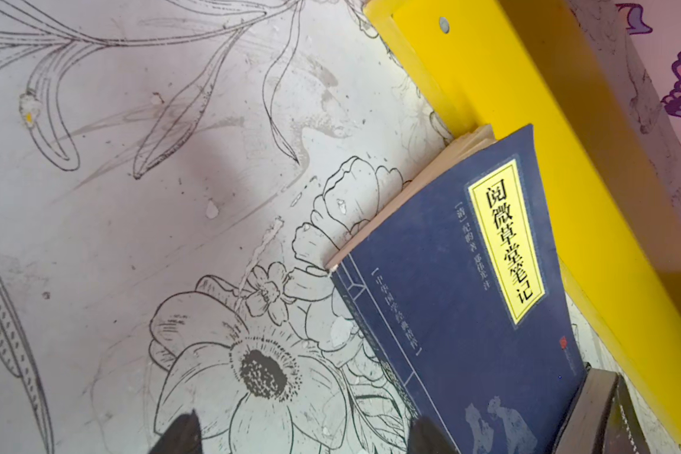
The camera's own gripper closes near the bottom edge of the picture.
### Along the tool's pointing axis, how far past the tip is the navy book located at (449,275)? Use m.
Approx. 0.12 m.

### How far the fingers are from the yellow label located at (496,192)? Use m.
Approx. 0.18 m.

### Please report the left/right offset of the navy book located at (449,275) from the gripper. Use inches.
Right by 3 in.

